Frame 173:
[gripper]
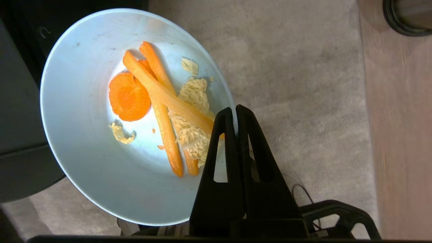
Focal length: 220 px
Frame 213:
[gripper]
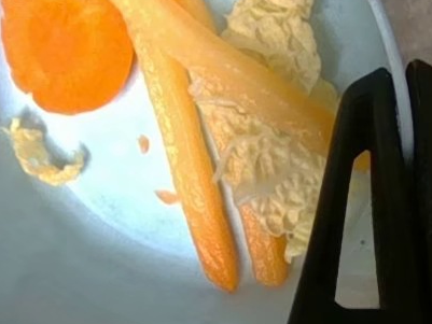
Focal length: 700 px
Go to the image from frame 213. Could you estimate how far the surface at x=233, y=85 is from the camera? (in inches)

5.5

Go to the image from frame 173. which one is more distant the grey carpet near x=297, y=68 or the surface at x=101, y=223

surface at x=101, y=223

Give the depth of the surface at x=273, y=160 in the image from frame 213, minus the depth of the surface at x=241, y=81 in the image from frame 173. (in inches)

-23.7

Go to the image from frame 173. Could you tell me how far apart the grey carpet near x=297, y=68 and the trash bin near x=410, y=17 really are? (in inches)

12.9

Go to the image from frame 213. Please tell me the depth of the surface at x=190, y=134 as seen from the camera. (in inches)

5.8

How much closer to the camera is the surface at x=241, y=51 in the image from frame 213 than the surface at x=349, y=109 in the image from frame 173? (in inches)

23.8

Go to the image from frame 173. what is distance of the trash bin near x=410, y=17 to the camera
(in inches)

24.5

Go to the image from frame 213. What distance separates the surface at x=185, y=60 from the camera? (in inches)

5.6

